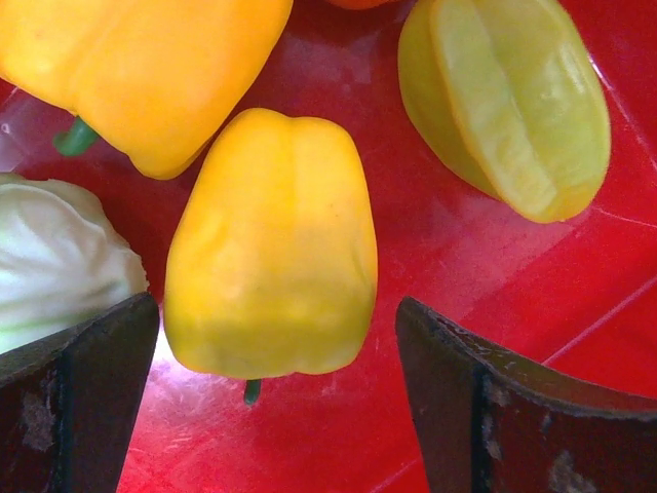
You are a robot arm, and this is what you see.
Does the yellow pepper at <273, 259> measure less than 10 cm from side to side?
yes
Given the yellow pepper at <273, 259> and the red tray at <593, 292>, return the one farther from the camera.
the red tray
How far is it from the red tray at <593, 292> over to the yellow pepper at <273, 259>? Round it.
~17 cm
